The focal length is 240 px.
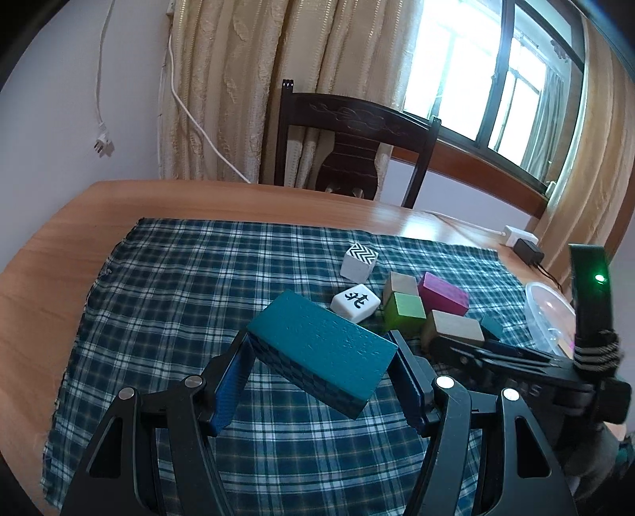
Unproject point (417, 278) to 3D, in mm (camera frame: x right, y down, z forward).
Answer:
(128, 13, 298)

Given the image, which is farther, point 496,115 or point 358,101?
point 496,115

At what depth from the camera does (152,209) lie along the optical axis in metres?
0.313

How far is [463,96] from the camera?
25.80 inches

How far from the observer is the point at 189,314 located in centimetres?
19.3

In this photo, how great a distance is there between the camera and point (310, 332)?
0.100 meters

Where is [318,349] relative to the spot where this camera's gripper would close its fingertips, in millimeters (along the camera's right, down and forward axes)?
(0, -3, -37)

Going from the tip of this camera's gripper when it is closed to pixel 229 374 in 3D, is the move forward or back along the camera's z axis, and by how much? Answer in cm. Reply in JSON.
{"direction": "back", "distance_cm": 4.6}

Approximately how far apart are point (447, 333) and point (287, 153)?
1.891 feet

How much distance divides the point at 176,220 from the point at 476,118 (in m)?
1.092

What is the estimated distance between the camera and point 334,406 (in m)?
0.096

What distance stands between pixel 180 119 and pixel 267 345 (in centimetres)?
73.8

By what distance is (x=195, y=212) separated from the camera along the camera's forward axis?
12.70 inches

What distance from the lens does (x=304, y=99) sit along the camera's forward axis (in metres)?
0.473

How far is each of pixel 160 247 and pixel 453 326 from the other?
0.331m

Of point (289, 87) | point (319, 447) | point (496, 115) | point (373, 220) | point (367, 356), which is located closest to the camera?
point (367, 356)

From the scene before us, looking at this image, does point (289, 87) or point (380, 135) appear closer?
point (289, 87)

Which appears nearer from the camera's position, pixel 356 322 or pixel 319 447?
pixel 319 447

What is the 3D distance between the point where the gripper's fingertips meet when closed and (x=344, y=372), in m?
0.045

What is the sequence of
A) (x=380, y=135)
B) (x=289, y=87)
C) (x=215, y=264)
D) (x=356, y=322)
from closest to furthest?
(x=356, y=322)
(x=215, y=264)
(x=289, y=87)
(x=380, y=135)

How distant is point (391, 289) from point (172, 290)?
0.214 m

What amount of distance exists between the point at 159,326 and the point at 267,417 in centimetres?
11.9

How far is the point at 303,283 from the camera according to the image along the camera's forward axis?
0.252m

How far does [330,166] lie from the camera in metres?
0.575

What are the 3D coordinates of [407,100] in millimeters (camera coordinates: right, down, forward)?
(330, -623, 702)

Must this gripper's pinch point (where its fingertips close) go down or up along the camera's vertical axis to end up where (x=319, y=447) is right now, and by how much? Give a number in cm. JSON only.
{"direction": "down", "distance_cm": 8.3}

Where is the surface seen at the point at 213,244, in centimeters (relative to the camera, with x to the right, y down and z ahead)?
(-12.6, -2.9, 27.4)
